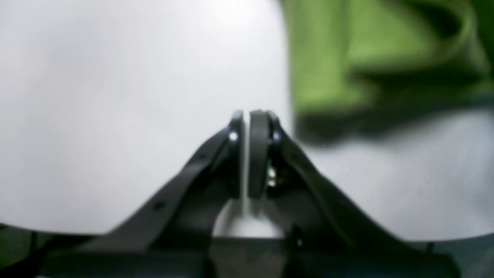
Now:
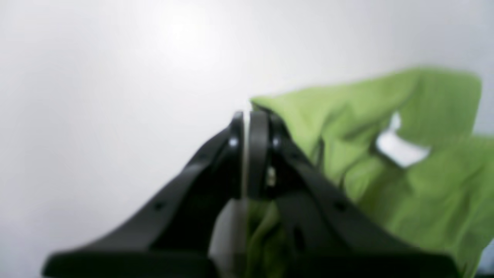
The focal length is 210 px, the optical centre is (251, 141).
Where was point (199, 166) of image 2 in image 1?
on the gripper
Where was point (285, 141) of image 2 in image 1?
on the gripper
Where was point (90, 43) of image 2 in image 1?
out of view
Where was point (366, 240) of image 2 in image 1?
on the gripper
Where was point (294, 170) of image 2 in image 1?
on the gripper
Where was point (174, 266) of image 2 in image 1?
on the gripper
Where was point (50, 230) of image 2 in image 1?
out of view
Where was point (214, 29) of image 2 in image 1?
out of view
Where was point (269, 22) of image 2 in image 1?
out of view
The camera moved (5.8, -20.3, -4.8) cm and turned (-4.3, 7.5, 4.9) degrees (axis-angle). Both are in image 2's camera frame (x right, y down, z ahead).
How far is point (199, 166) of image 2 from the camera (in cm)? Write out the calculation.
Same point in image 1: it moves with the camera, so can't triangulate
Estimated depth: about 7.9 cm
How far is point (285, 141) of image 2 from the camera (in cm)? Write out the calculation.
Same point in image 1: it moves with the camera, so can't triangulate
Estimated depth: about 9.8 cm
